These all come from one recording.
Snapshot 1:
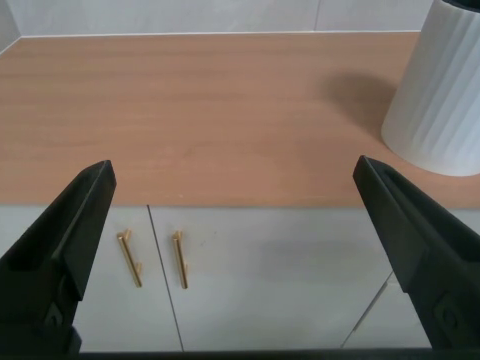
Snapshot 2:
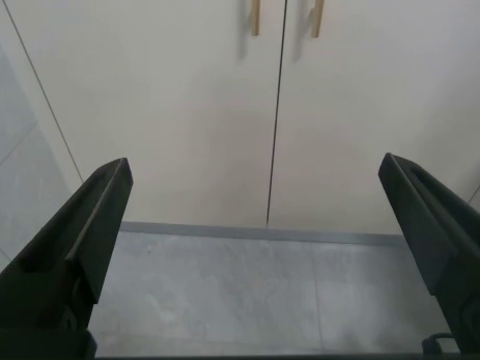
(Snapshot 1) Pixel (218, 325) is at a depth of 79.7cm.
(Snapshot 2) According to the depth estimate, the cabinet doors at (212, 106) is 59.7cm from the camera.
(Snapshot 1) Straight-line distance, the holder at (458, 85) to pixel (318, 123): 20.6cm.
